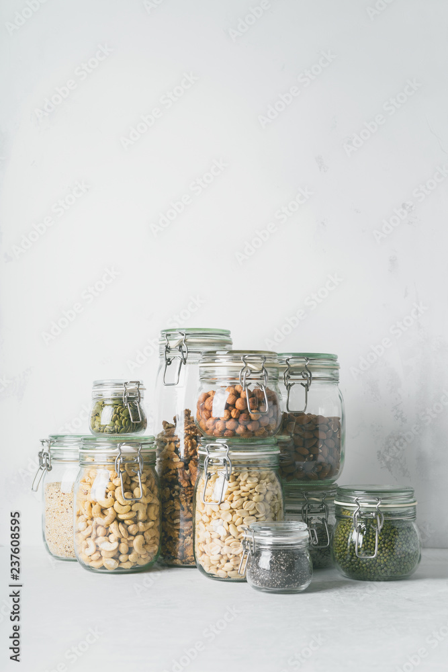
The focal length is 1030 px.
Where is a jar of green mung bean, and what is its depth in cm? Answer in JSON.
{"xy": [375, 532], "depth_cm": 122.0}
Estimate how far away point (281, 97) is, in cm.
150.2
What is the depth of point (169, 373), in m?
1.34
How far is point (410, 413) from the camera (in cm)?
145.8
